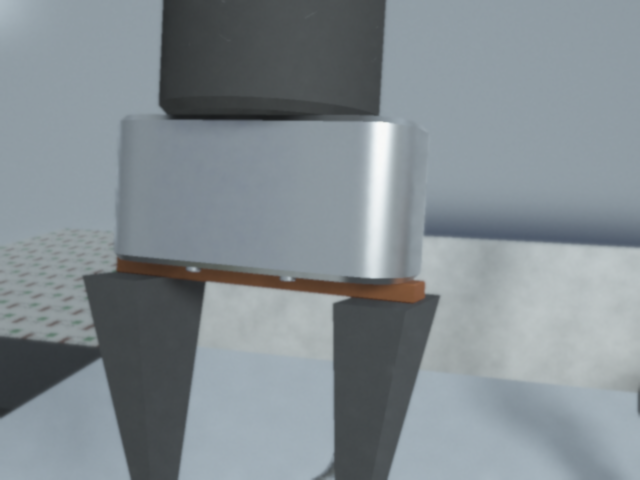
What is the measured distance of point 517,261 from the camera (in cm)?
126.3

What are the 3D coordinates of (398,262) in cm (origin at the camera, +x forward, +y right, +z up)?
(20.8, 2.3, -0.7)

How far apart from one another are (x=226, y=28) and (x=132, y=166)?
0.060 m

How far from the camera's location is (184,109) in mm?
214

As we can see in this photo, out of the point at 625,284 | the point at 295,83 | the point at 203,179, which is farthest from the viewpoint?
the point at 625,284

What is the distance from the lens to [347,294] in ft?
0.723

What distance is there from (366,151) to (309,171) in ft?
0.060

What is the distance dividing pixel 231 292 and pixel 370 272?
1.245 metres

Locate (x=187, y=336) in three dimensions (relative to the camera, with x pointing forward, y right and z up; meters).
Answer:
(0.263, -0.049, -0.036)

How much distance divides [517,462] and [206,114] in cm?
72.4

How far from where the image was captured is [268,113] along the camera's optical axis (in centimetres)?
21.2

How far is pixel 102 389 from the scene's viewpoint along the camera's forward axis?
1.029 metres

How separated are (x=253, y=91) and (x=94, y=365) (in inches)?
39.85

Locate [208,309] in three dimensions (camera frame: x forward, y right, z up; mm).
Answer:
(1452, -230, -143)

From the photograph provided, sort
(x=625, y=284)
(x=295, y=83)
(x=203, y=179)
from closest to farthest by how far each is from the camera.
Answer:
(x=295, y=83) → (x=203, y=179) → (x=625, y=284)

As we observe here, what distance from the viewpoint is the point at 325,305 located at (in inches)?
54.31

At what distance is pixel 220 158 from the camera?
0.220 m

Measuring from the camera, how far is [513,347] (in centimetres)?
129.4

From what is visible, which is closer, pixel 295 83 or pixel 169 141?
pixel 295 83

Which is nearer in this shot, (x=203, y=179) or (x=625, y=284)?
(x=203, y=179)

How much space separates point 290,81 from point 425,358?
1.193 meters

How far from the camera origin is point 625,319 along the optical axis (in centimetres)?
123.0
